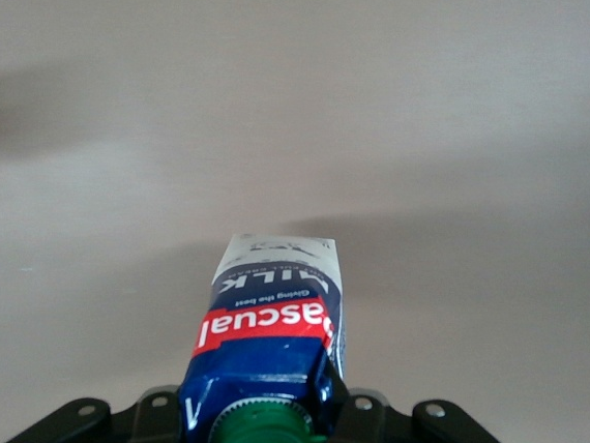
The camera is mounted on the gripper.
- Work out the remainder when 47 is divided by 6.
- The remainder is 5, since 6 times 7 is 42.
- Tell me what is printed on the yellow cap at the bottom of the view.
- The cap is green, not yellow.
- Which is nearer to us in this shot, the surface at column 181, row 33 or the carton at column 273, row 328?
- The carton at column 273, row 328.
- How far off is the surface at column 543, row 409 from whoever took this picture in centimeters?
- Approx. 43.1 cm.
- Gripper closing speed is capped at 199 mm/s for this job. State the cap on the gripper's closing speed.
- 199 mm/s
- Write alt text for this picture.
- A blue, red and white milk carton with a green cap sits between dark gripper fingers against a plain greyish surface.
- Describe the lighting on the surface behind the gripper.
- Dim and soft, with faint shadows
